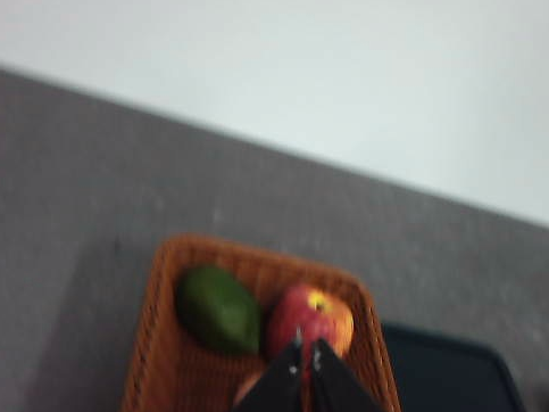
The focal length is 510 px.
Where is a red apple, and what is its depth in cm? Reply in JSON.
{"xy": [305, 309], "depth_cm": 40.5}
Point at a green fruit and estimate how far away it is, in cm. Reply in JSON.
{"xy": [217, 309], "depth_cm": 39.9}
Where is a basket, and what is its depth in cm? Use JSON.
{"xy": [181, 385], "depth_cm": 39.5}
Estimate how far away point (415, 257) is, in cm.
68.0
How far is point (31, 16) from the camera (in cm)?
61.1
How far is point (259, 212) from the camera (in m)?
0.62
